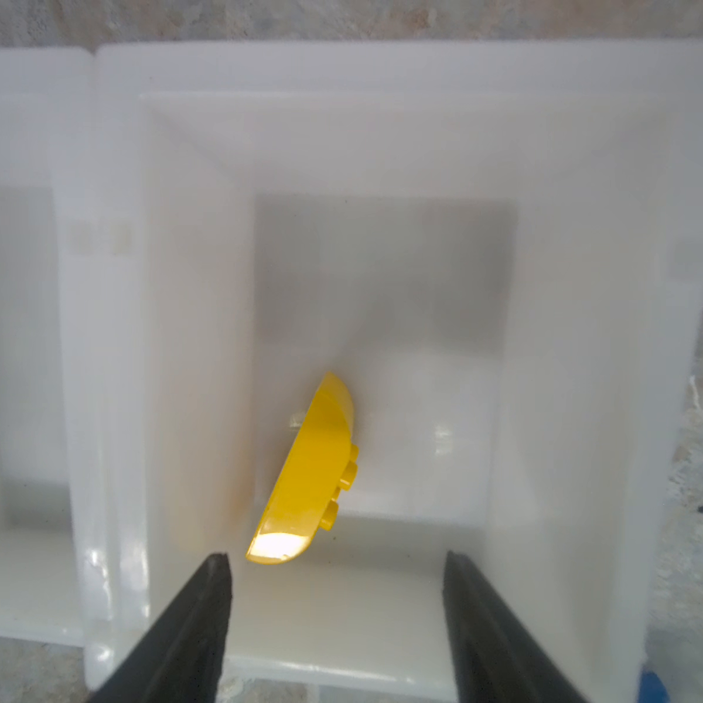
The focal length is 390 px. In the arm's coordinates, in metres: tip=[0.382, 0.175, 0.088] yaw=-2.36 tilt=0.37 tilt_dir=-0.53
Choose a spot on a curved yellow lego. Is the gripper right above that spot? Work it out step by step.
Curved yellow lego: at (321, 467)
Going straight down, the gripper lands at: (365, 463)
Gap right in the image ~ -0.013 m
Gap up in the image ~ 0.010 m
Image right, in the arm's axes = (cos(yaw), sin(yaw)) = (cos(-2.36), sin(-2.36)) = (-0.710, -0.704)
Image up, in the arm's axes = (-sin(yaw), cos(yaw)) = (0.704, -0.710)
Move = gap right * image right + gap up * image up = -0.013 * (-0.710, -0.704) + 0.010 * (0.704, -0.710) = (0.016, 0.002) m
Goal = tip + move = (0.382, 0.175) + (0.016, 0.002) = (0.398, 0.177) m
Length of the move = sqrt(0.016**2 + 0.002**2) = 0.016 m
Lined up (within 0.02 m)? 0.016 < 0.02, so yes
